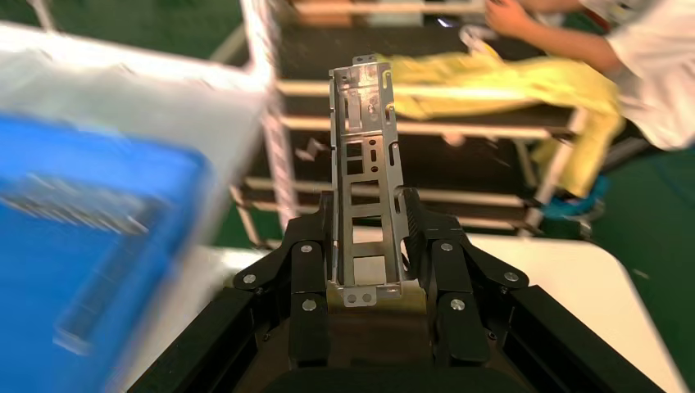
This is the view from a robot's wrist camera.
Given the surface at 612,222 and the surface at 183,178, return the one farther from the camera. the surface at 612,222
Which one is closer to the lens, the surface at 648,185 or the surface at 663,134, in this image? the surface at 663,134
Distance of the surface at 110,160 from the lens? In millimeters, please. 321 millimeters
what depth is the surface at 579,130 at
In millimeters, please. 1072 millimeters
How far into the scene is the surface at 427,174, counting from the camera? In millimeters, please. 1341 millimeters
